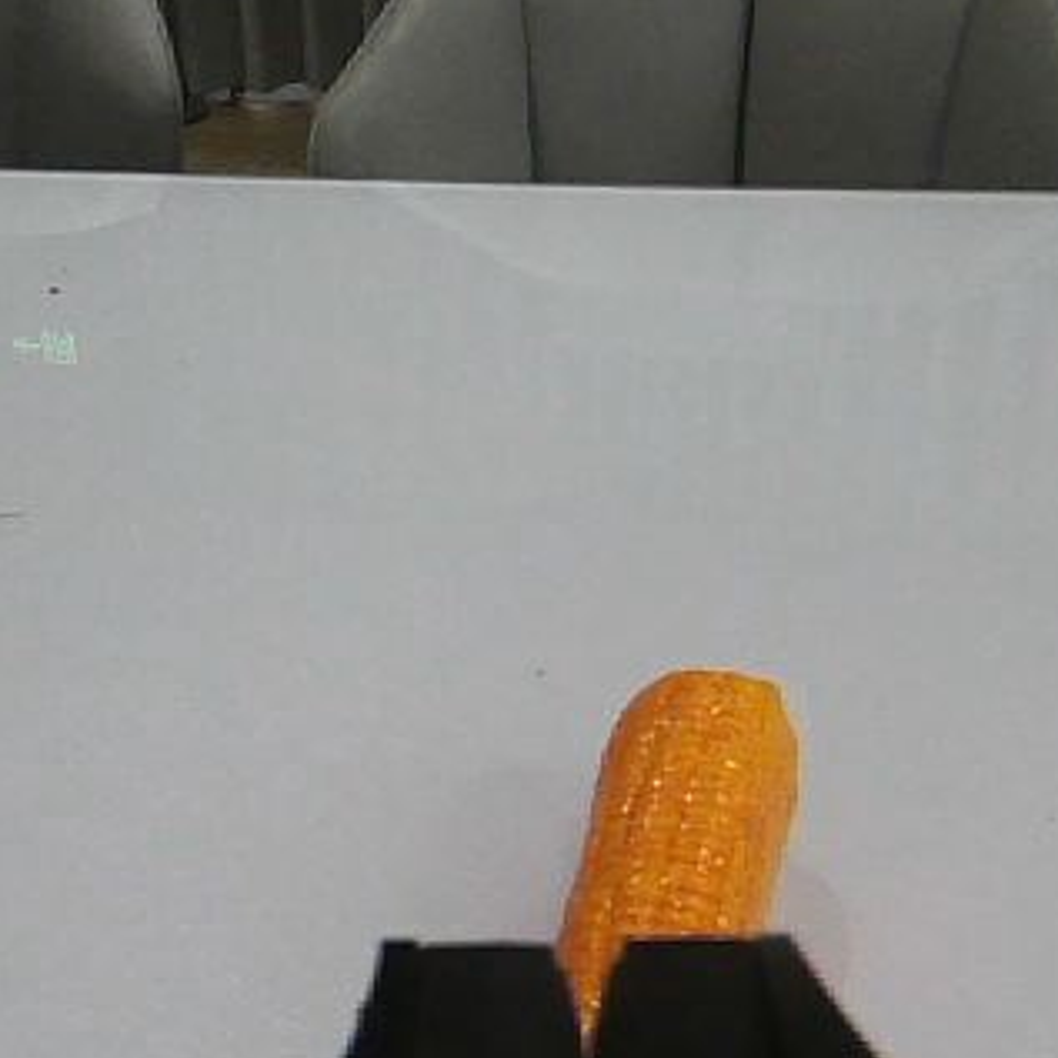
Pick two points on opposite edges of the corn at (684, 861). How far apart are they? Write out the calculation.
Physical span ≈ 3.9 cm
Opposite edges: (590, 839), (775, 883)
Apparent span = √((775 - 590)² + (883 - 839)²) = 190 px
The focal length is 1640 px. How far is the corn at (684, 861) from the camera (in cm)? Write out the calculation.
Distance from the camera = focal length × physical span / apparent span = 1640 × 3.9 / 190 = 33.7 cm
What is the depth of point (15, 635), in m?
0.475
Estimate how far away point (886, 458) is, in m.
0.572
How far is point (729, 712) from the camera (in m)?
0.361
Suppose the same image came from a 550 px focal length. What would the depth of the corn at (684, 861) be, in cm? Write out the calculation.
Distance from the camera = focal length × physical span / apparent span = 550 × 3.9 / 190 = 11.3 cm
